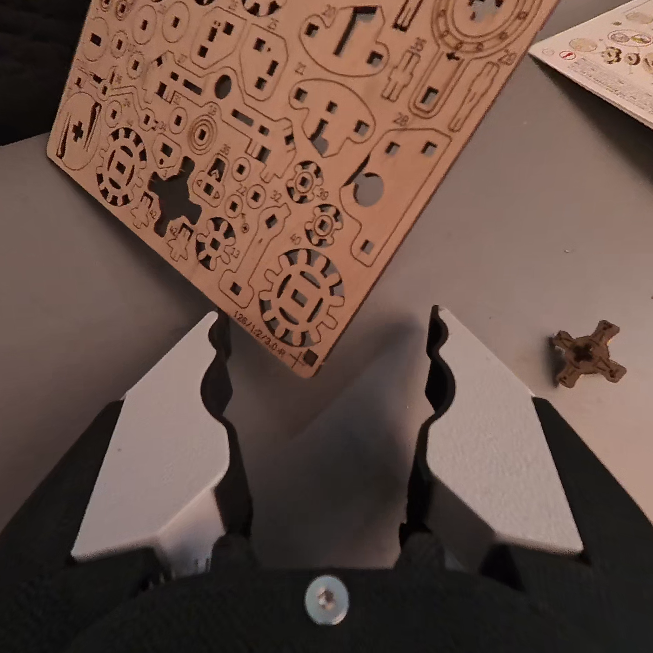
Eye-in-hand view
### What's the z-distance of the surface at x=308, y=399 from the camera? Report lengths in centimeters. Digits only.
14.6

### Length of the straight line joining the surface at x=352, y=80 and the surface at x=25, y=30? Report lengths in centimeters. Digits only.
16.9

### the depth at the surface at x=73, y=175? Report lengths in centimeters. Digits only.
16.7

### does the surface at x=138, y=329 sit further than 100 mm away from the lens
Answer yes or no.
Yes

